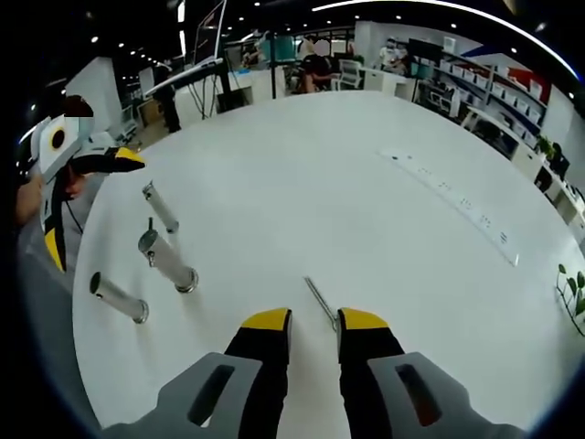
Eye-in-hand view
The thin cotter pin at (320, 299) is how far from the surface at (311, 203) (m)? Reply in plain English. Answer: From the surface at (311, 203) to the thin cotter pin at (320, 299) it is 0.107 meters.
Please report the distance between the lens and the surface at (167, 258). I need it in m. Reply in plain English. Answer: The estimated depth of the surface at (167, 258) from the camera is 0.114 meters.
Roughly how far is the surface at (441, 95) from the white power strip at (458, 206) in the actual scene (m)? Reply in plain English. Answer: The segment joining the surface at (441, 95) and the white power strip at (458, 206) has a length of 4.627 meters.
Distance of the white power strip at (458, 206) from the lens (m)? Reply in plain English. Answer: The estimated depth of the white power strip at (458, 206) from the camera is 0.211 meters.
How far is the surface at (249, 127) from the surface at (167, 258) (m)? Reply in plain English. Answer: The estimated distance from the surface at (167, 258) to the surface at (249, 127) is 0.352 meters.
Which has the lower depth value, the thin cotter pin at (320, 299) or the surface at (258, 73)? Reply in plain English. Answer: Comparing how far the thin cotter pin at (320, 299) and the surface at (258, 73) are from the camera, the nearer is the thin cotter pin at (320, 299).
